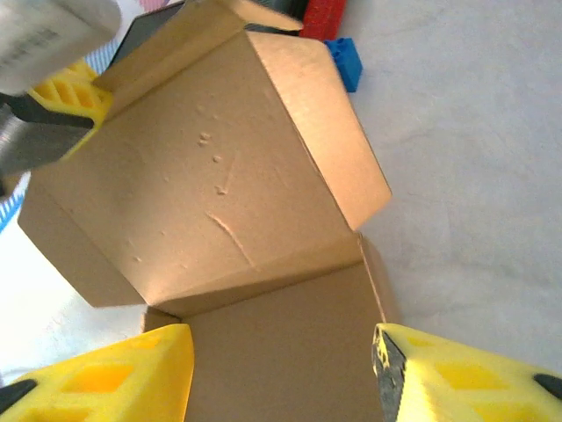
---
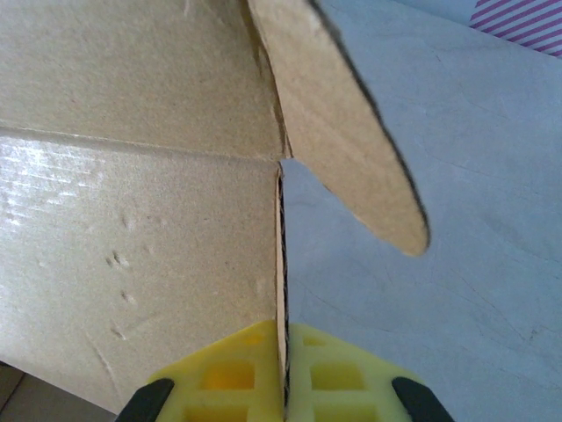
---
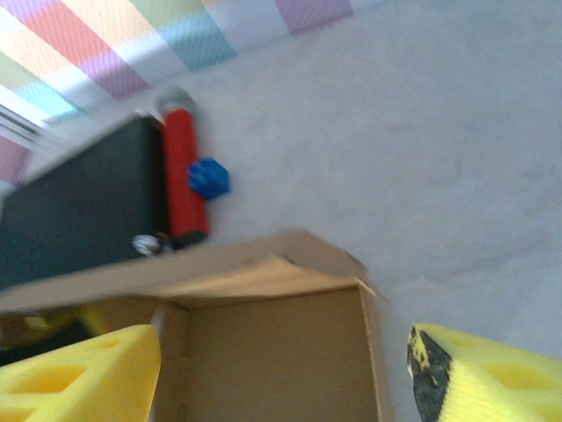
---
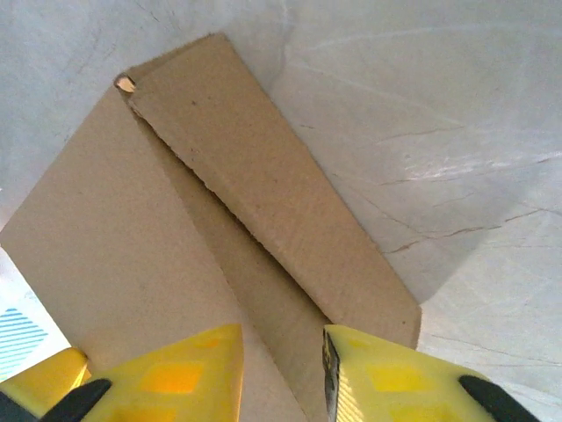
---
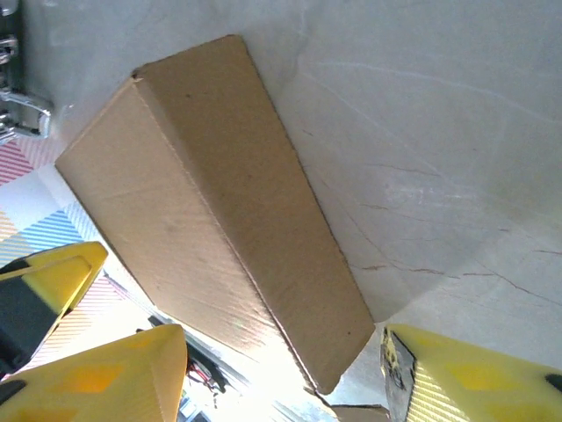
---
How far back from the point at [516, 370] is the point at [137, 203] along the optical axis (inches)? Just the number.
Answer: 4
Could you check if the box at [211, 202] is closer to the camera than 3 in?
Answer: Nope.
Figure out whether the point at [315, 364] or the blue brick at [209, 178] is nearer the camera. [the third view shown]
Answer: point at [315, 364]
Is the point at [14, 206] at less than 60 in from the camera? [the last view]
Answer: Yep.
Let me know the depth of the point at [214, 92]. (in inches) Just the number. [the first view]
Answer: 8
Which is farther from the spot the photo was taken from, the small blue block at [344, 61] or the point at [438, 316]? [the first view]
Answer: small blue block at [344, 61]
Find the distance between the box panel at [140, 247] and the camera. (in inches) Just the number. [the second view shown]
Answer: 5
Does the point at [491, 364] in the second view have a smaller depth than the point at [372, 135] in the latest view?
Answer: Nope.
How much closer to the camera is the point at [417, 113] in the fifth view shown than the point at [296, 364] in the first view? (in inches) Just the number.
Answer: 6
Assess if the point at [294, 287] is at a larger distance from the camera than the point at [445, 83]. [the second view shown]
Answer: Nope.
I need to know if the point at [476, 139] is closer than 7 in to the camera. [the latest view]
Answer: Yep.
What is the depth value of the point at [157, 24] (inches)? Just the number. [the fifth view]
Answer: 6
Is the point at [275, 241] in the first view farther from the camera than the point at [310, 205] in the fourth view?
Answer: Yep.
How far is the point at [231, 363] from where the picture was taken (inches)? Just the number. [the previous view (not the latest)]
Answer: 3
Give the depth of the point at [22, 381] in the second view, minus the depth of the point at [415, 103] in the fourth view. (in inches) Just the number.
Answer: 5
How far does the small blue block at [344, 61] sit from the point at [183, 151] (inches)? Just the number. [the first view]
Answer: 7
